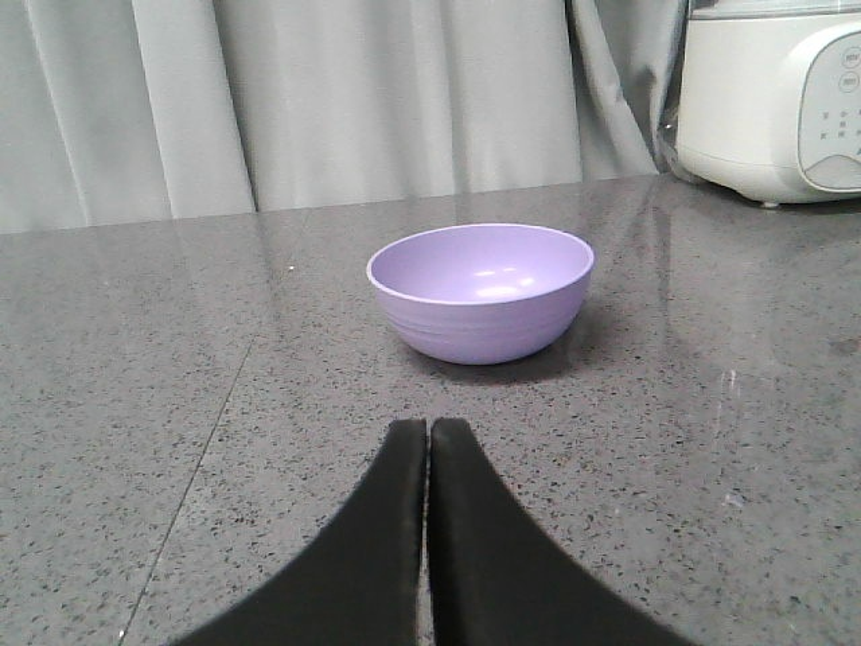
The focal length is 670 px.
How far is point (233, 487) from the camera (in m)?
0.311
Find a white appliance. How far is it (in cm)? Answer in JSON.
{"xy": [772, 98], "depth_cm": 56.8}
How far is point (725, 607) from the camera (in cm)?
22.9
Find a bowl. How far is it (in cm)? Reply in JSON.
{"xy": [482, 290], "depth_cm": 44.9}
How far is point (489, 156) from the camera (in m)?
0.780
